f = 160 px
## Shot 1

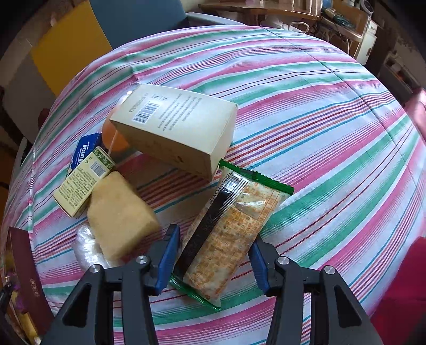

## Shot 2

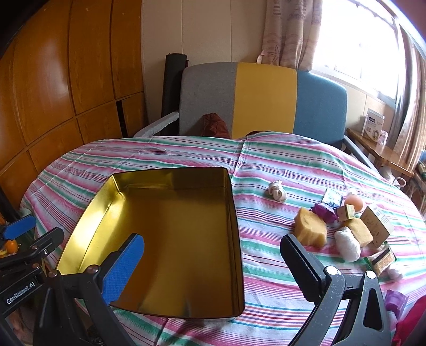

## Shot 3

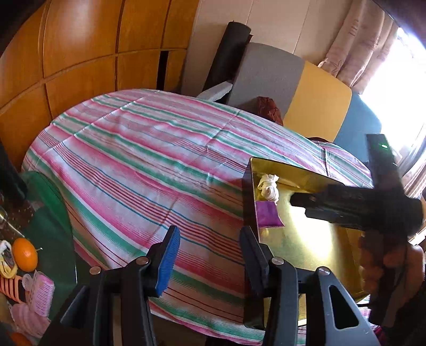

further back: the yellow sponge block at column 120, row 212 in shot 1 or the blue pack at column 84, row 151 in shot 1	blue pack
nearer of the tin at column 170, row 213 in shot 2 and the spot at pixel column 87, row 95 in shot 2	tin at column 170, row 213 in shot 2
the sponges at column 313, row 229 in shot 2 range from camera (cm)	23
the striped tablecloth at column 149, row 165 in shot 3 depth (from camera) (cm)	30
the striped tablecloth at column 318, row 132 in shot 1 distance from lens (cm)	15
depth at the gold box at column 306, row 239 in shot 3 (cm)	25
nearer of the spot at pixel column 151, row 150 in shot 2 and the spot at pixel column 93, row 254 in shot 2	spot at pixel column 93, row 254 in shot 2
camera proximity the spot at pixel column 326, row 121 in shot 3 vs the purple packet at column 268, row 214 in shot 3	purple packet at column 268, row 214 in shot 3
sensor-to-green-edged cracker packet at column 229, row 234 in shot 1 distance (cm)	10
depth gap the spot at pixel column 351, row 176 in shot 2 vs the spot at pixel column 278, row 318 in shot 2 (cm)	26
